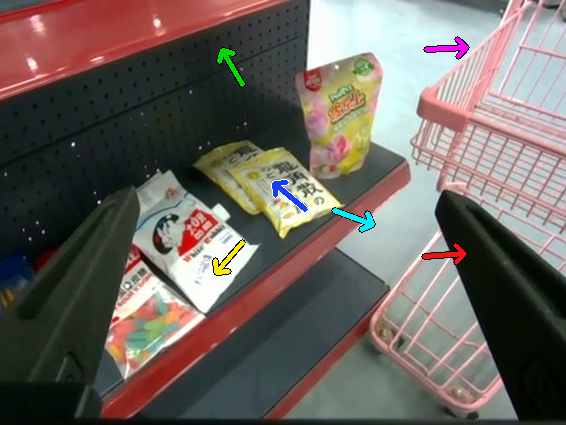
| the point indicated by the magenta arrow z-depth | 238.9 centimeters. |
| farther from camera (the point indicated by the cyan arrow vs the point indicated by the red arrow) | The point indicated by the cyan arrow. |
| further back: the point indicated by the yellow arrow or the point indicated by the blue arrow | The point indicated by the blue arrow. |
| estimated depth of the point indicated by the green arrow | 64.8 centimeters. |
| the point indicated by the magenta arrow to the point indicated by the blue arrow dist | 226.1 centimeters. |
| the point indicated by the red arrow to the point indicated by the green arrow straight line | 62.5 centimeters. |
